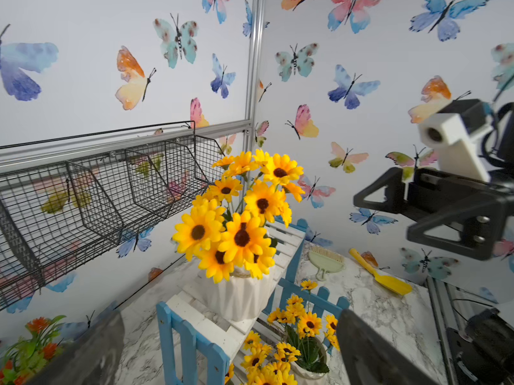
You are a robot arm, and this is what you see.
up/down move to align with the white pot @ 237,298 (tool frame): down 5 inches
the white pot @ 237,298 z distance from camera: 10 inches
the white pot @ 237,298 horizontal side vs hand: right
